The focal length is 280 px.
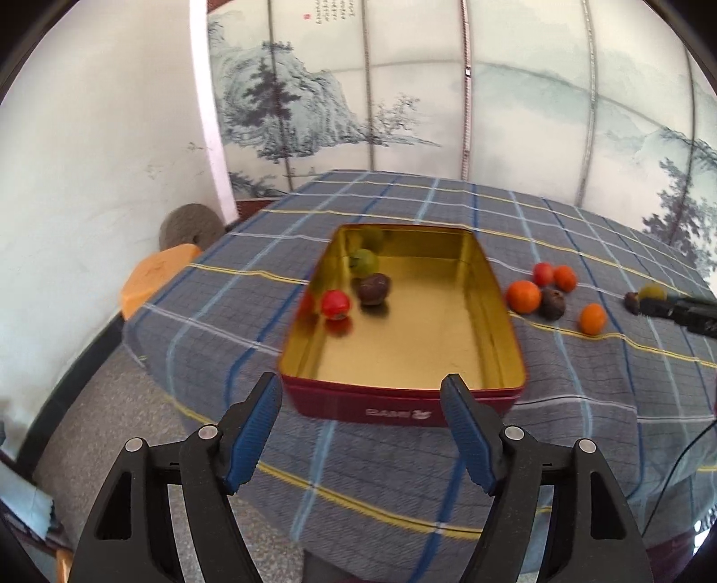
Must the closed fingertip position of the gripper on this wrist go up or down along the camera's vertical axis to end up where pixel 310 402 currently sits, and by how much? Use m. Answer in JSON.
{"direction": "down", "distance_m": 0.034}

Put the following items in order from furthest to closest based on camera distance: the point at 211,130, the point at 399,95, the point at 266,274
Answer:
the point at 211,130 > the point at 399,95 > the point at 266,274

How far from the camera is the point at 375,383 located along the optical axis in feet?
0.734

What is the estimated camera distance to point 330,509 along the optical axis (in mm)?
162

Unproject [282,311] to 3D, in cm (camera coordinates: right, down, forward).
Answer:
(-8.5, 0.8, 29.8)

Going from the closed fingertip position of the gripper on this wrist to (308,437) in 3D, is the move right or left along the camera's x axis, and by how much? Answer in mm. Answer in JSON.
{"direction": "left", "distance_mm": 39}

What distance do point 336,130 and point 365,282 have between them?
1.207 meters

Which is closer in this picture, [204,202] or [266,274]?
[266,274]

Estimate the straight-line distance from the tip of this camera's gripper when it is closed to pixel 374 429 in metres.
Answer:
0.086

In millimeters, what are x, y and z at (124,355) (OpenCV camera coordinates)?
(-1226, 273, 1031)

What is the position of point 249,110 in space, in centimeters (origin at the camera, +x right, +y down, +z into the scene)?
(-61.7, -108.7, 117.9)

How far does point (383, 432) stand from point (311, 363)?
9.2cm

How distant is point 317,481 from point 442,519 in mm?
96

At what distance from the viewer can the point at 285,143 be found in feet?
4.200

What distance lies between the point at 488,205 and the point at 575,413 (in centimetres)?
49.4

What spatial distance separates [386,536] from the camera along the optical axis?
0.458ft

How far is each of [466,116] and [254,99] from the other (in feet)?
3.657

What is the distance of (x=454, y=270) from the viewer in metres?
0.340

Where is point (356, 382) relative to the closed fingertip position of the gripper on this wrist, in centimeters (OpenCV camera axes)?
(-0.3, 3.2, 9.6)

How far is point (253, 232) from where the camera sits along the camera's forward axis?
46.6 centimetres

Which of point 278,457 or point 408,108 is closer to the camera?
point 278,457

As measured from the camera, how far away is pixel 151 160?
1043mm

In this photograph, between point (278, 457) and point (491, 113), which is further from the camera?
point (491, 113)

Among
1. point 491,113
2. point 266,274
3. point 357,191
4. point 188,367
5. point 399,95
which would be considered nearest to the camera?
point 188,367

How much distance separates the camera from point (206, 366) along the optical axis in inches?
9.42

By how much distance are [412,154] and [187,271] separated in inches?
40.03

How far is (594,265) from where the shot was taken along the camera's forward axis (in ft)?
1.126
